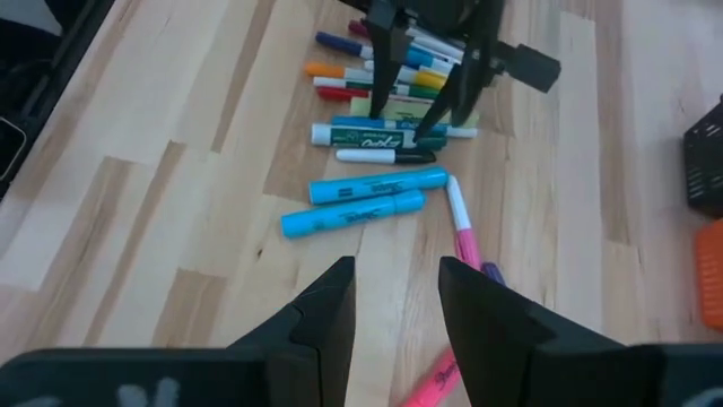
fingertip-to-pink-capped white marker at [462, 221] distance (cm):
21.8
